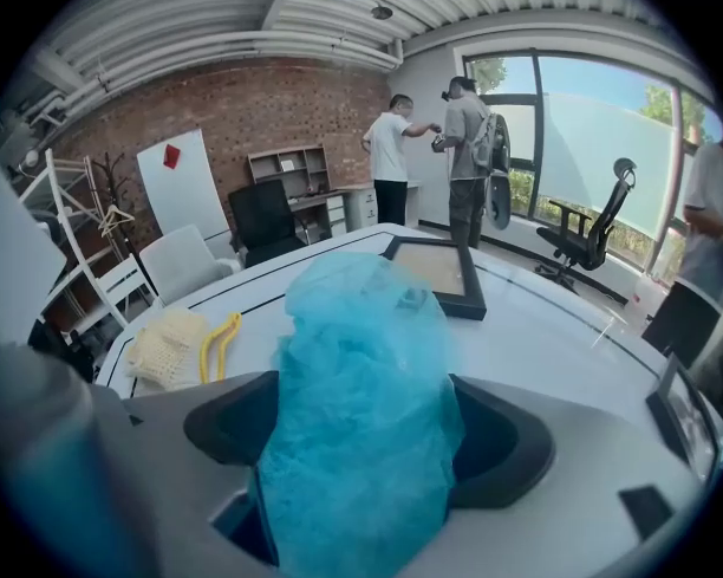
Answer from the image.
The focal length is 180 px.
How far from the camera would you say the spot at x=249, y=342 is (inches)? 5.9 inches
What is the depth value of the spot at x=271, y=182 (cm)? 130.9 centimeters
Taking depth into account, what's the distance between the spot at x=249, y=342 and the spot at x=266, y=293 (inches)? 3.1 inches
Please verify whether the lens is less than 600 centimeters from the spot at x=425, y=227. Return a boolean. true
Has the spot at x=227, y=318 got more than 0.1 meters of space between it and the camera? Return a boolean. true
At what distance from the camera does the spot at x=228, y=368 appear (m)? 0.126 meters
